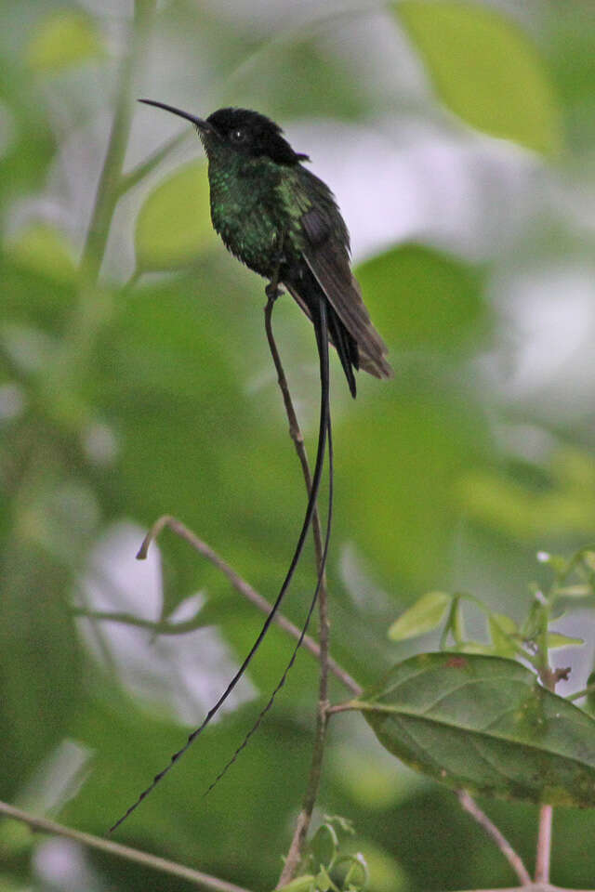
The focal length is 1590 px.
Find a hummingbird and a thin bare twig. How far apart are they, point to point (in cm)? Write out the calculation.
Hummingbird: at (295, 261), depth ≈ 47.8 cm
Thin bare twig: at (233, 582), depth ≈ 51.6 cm
Gap across the image ≈ 10.2 cm
Depth gap = 51.6 - 47.8 = 3.8 cm
Distance = sqrt(gap across the image^2 + depth gap^2) = sqrt(10.2^2 + 3.8^2) = 10.9 cm
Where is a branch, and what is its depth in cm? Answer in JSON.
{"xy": [324, 622], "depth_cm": 44.9}
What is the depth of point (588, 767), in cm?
46.6
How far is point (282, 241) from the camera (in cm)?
47.7
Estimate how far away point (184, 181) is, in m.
0.683
